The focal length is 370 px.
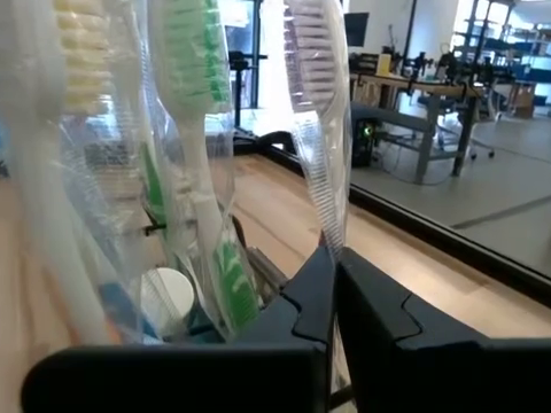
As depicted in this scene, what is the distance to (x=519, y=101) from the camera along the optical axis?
4423 millimetres

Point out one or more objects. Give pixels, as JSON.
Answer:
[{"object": "toothbrush", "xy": [324, 195]}, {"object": "wrapped toothbrushes", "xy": [312, 138]}]

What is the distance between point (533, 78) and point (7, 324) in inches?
218.40

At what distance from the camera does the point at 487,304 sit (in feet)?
0.970

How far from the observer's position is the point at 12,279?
0.301 meters

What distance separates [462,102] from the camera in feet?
11.193

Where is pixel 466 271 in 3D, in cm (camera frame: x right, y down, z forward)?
(18.2, 6.2, 34.4)

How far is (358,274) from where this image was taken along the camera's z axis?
0.274 feet

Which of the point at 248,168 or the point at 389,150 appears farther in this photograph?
the point at 389,150

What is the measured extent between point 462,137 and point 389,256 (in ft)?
11.864

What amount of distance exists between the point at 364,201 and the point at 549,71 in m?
5.257

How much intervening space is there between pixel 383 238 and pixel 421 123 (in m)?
3.061

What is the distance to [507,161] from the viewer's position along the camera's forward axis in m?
3.937

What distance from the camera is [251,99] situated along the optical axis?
4924 millimetres

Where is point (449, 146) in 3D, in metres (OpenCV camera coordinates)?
(1.758, -0.610, 3.646)

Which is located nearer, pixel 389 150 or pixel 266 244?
pixel 266 244

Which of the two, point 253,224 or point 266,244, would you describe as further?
point 253,224

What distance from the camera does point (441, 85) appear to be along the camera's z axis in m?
3.049
